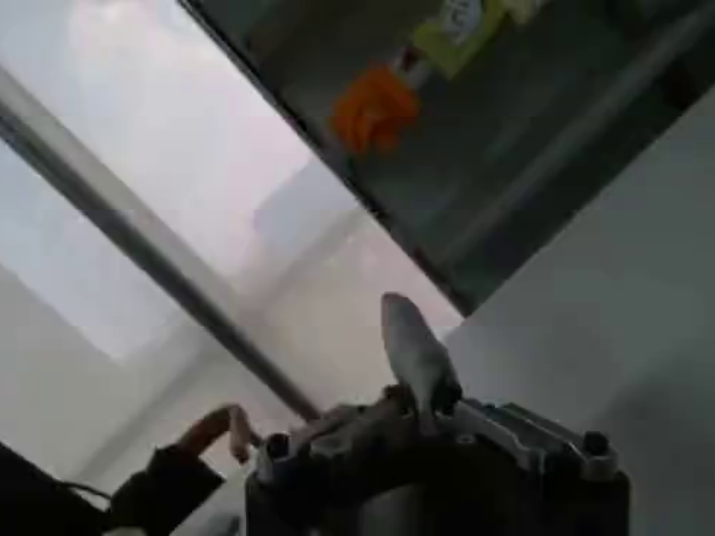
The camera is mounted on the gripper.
Hey, which is nearer the camera, pixel [462, 248] or pixel [83, 380]?
=> pixel [462, 248]
Where along the depth axis is pixel [350, 34], counting from the camera?
=> about 1.43 m
camera to pixel [571, 79] distance pls
=> about 1.44 m
Depth reading at pixel [476, 175]?
=> about 1.47 m
ok so pixel [446, 24] and pixel [174, 146], which one is further away from the camera in this shot
=> pixel [174, 146]
How far is it from pixel [446, 24] over to pixel [462, 248]?
=> about 0.50 m
